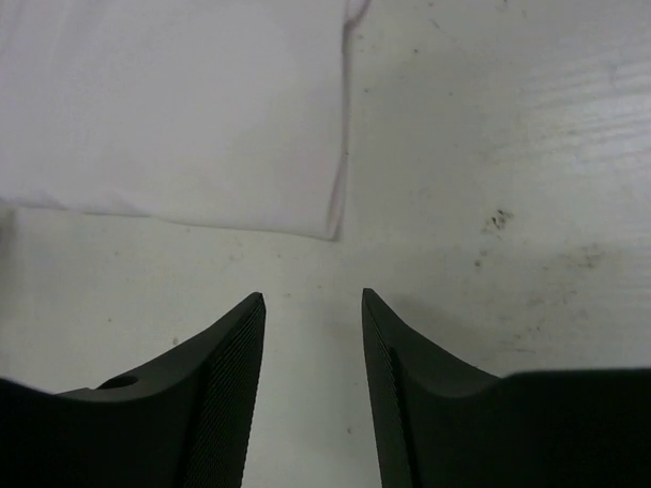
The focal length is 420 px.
less depth (the point at column 123, row 153 vs the point at column 631, row 67) - The point at column 631, row 67
the point at column 156, row 67 z-depth - 9.9 inches
range to the point at column 505, row 281 - 6.1 inches
